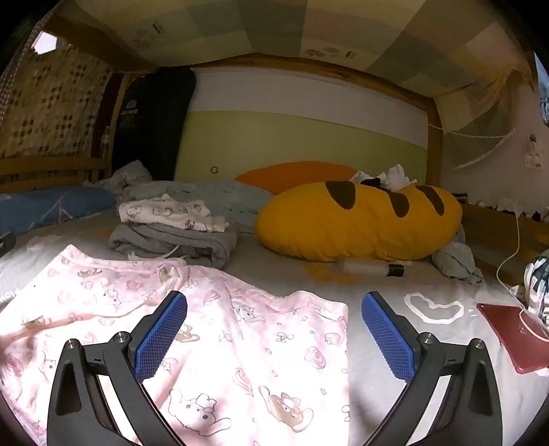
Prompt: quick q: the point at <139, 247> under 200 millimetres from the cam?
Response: Nope

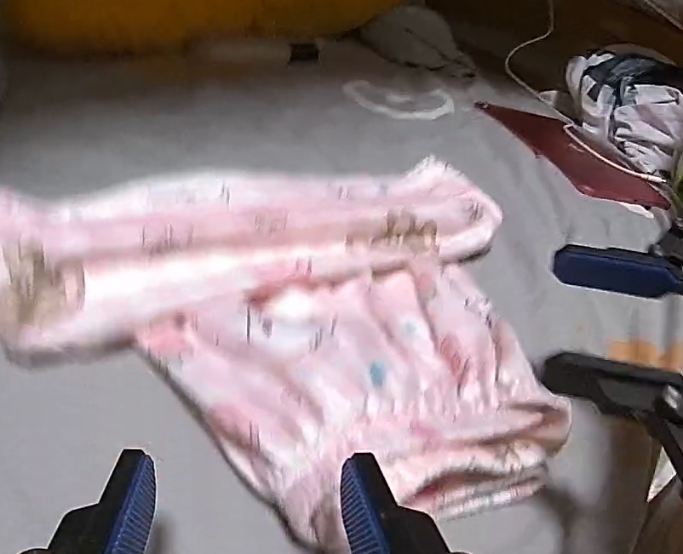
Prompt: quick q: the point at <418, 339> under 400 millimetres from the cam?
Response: Yep

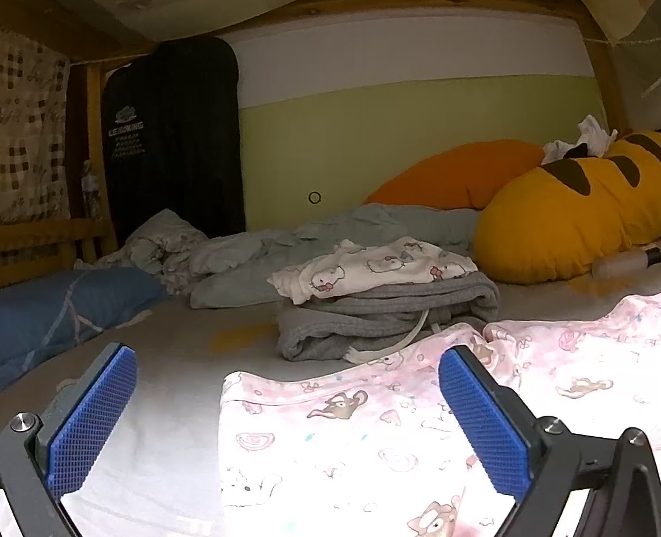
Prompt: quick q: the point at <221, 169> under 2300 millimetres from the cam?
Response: Yep

